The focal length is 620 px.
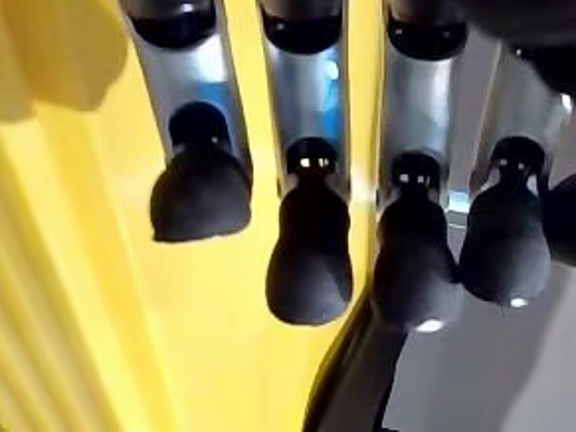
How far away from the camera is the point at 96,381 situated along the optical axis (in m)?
0.191

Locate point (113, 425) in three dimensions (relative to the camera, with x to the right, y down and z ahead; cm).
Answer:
(-5.7, 6.9, 20.5)

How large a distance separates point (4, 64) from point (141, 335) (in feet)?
0.273

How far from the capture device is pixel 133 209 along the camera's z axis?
0.163 m

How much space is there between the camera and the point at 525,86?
0.315ft

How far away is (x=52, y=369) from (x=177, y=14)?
138mm

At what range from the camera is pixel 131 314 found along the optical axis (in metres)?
0.177

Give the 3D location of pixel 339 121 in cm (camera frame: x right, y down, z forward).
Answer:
(1.0, -1.7, 11.8)

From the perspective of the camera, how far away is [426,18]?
3.97 inches

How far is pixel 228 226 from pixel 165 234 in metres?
0.011

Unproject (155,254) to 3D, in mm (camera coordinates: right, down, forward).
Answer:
(-37, 11, 179)

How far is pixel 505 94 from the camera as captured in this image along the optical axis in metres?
0.101

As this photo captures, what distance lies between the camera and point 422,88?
0.113m

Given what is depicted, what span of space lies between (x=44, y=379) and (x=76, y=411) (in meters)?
0.016

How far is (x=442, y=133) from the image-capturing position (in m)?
0.125

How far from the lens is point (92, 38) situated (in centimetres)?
13.8

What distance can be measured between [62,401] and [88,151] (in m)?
0.104
